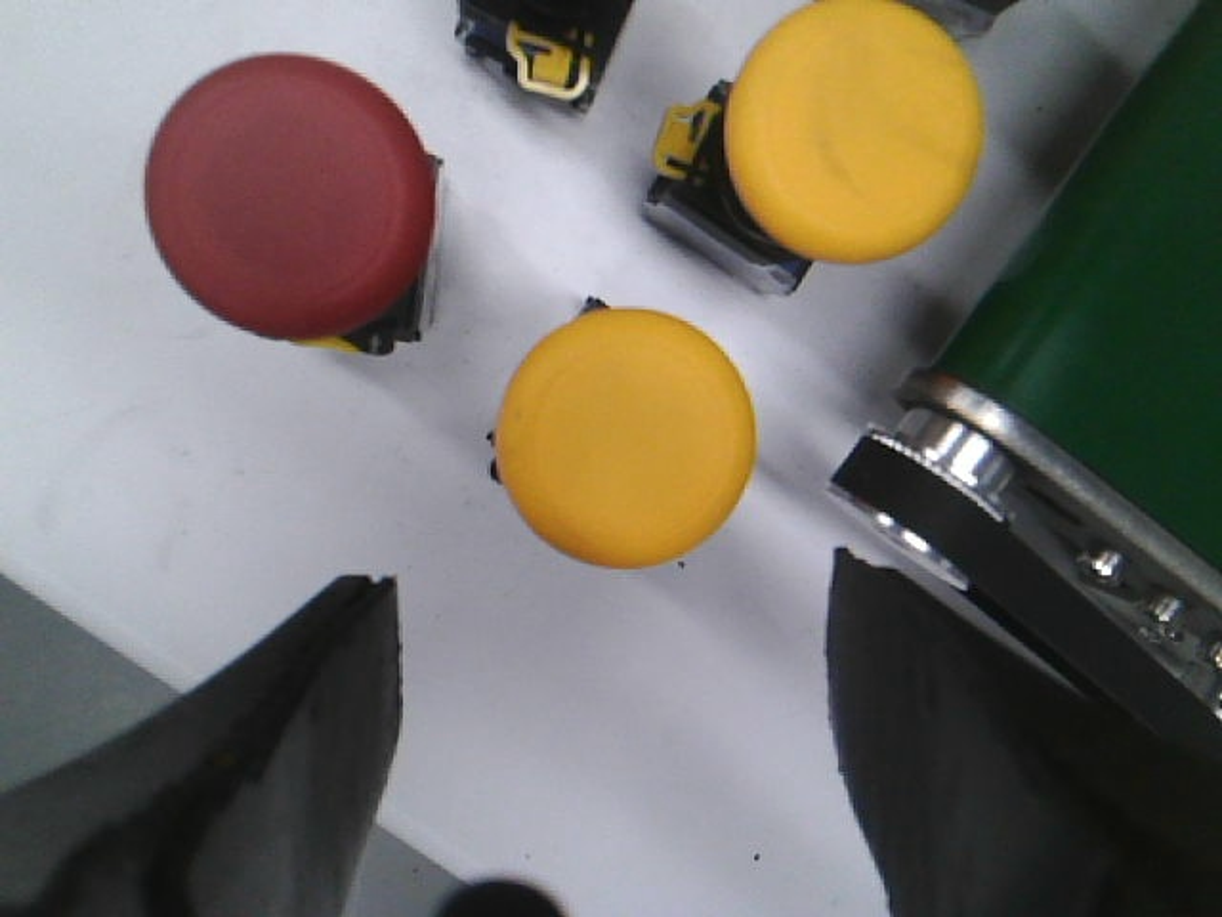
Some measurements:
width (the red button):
3.8 cm
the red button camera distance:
12.7 cm
